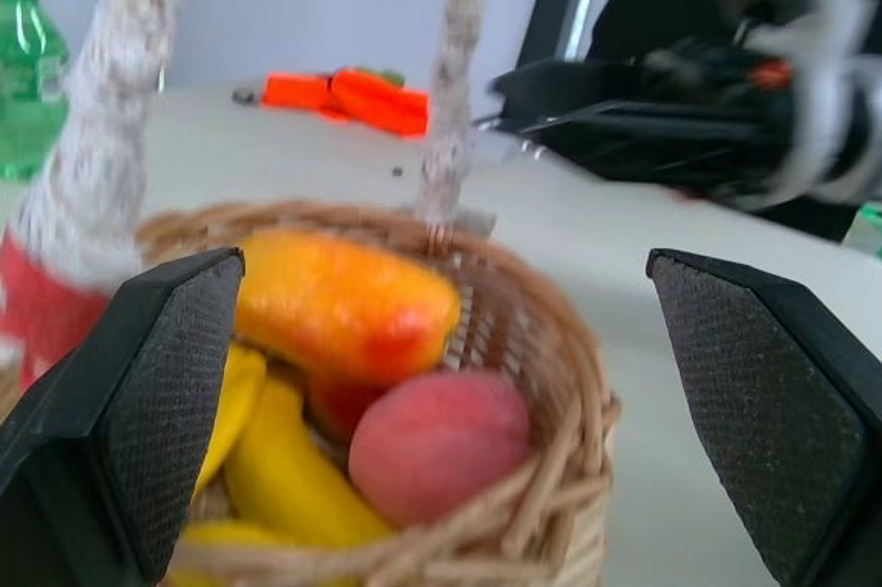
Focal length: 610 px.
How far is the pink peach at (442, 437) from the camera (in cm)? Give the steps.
Real size ≈ 6.4 cm
Endpoints: (361, 492), (514, 389)
Size in pixels = sqrt((514 - 361)^2 + (492 - 389)^2) = 184 px
Distance = focal length * real size / size in pixels = 610 * 6.4 / 184 = 21.2 cm
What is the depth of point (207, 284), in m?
0.087
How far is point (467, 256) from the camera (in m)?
0.258
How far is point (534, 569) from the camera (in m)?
0.127
